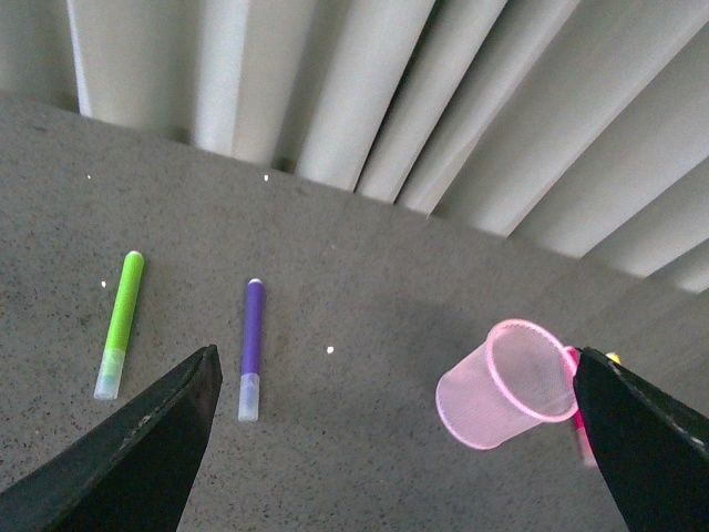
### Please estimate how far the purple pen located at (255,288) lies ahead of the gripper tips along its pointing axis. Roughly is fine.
approx. 28 cm

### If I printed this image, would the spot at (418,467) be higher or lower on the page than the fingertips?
lower

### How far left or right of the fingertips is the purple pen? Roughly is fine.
10 cm to the left

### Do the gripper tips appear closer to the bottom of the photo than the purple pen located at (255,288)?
yes

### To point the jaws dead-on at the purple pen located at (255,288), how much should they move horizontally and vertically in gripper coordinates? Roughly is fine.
10 cm to the left, 15 cm down

